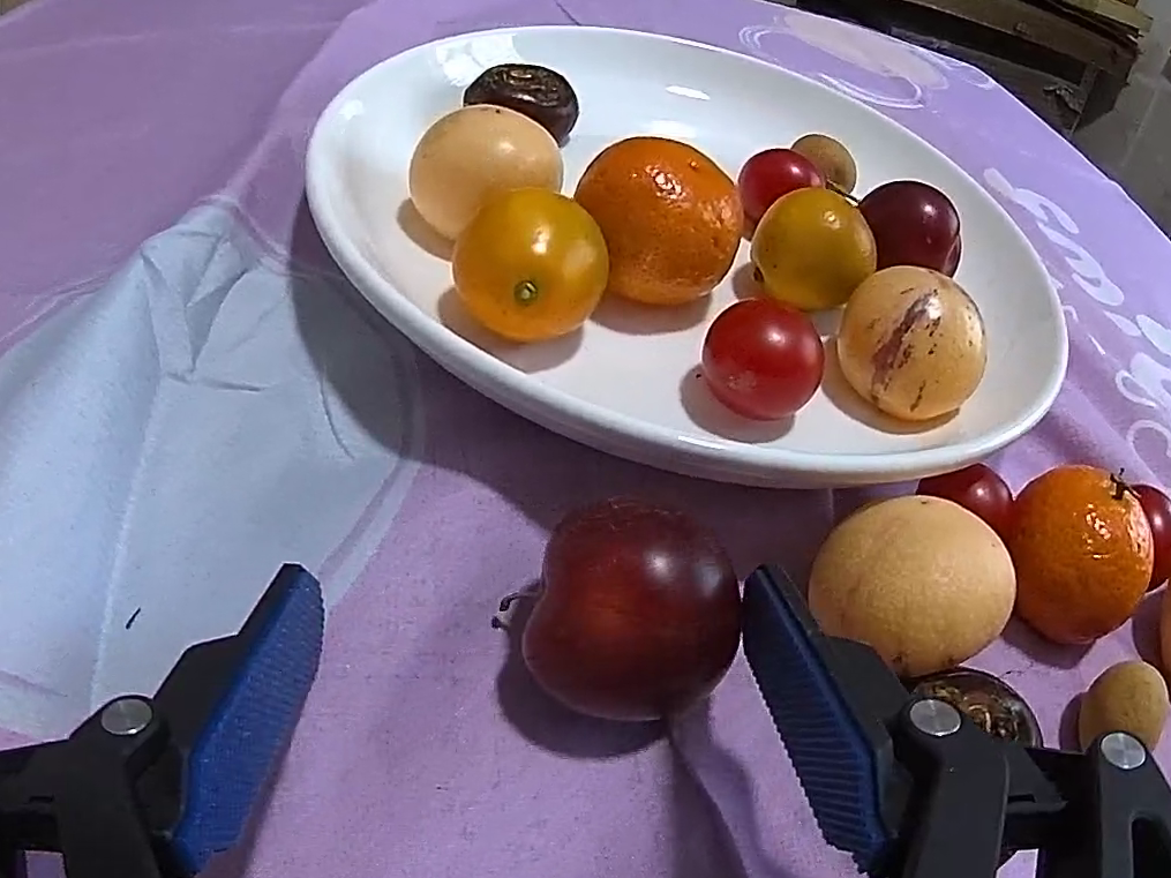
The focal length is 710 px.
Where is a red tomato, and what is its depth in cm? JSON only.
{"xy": [764, 355], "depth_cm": 16.0}
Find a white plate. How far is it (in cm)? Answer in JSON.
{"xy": [688, 84], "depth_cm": 30.3}
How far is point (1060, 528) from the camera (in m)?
0.135
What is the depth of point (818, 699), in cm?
8.2
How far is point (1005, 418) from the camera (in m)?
0.156
